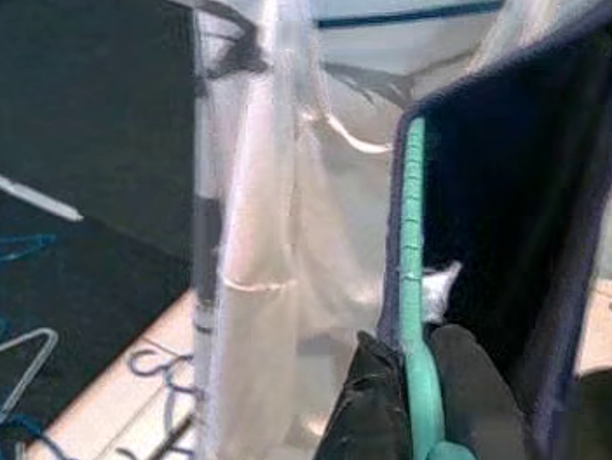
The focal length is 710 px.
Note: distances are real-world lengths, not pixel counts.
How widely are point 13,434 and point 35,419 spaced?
3.4 cm

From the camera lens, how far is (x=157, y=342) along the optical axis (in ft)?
3.466

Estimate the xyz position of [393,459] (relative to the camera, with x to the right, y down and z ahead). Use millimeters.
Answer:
(9, 23, 69)

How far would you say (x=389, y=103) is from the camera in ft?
1.439

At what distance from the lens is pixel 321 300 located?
0.507 m

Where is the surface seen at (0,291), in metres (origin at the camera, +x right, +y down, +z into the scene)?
(-0.464, 0.097, 1.100)

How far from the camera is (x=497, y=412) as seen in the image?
3.01 inches

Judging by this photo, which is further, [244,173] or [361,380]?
[244,173]

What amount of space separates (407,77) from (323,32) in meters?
0.056

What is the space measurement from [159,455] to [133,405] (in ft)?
0.291

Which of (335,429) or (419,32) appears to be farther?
(419,32)

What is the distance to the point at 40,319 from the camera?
3.492ft

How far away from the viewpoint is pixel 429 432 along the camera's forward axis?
0.079m

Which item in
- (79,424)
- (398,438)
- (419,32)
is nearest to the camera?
(398,438)

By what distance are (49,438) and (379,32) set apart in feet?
2.422

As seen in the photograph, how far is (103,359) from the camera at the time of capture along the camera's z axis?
1023 mm

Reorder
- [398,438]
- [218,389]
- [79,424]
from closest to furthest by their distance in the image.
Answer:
1. [398,438]
2. [218,389]
3. [79,424]

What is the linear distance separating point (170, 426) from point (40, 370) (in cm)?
20.3

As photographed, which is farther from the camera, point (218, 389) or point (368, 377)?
point (218, 389)

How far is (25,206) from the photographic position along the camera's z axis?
4.117 feet

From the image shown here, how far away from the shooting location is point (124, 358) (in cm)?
102.8

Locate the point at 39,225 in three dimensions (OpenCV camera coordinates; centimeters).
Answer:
(-44.6, -0.4, 121.9)

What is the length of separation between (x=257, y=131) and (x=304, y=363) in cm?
19.4
